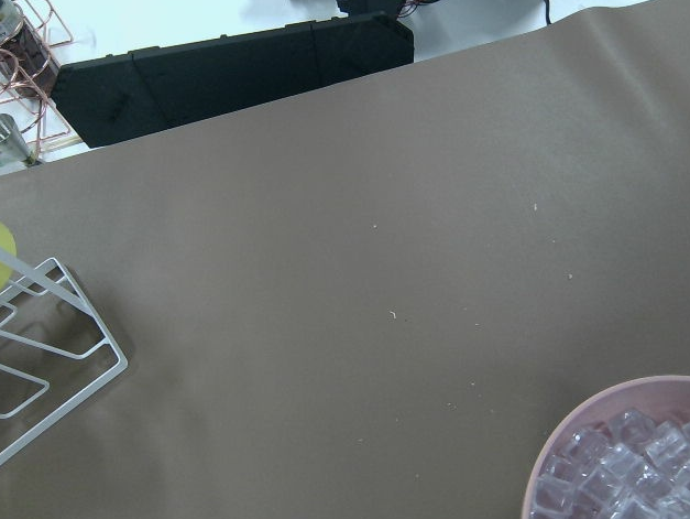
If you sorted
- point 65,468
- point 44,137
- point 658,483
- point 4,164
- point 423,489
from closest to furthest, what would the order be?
1. point 658,483
2. point 423,489
3. point 65,468
4. point 4,164
5. point 44,137

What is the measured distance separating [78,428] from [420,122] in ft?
1.361

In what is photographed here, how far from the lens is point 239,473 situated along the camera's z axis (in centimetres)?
39.2

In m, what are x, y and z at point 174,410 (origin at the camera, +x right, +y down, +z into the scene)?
(-0.139, 0.123, 0.416)

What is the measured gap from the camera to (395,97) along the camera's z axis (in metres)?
0.532

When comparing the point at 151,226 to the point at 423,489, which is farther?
the point at 151,226

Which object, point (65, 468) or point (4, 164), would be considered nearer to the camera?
point (65, 468)

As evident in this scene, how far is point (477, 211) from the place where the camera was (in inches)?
18.54

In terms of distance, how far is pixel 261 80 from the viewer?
1.843 ft

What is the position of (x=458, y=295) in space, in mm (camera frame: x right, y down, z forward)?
(97, 31, 438)

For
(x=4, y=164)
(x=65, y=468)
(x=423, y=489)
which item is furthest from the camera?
(x=4, y=164)

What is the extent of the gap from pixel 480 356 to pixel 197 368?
235 millimetres

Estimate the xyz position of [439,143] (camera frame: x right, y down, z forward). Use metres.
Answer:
(0.093, -0.114, 0.505)

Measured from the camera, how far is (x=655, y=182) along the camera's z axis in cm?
46.9

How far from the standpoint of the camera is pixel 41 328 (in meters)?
0.452

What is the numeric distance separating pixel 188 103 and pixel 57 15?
345mm

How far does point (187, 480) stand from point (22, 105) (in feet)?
1.839

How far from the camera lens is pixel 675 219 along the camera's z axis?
1.485 feet

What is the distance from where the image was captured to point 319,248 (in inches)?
18.39

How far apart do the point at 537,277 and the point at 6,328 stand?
0.470 metres

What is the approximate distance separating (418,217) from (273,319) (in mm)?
161

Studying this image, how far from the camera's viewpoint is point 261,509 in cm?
38.0

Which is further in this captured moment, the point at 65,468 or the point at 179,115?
the point at 179,115
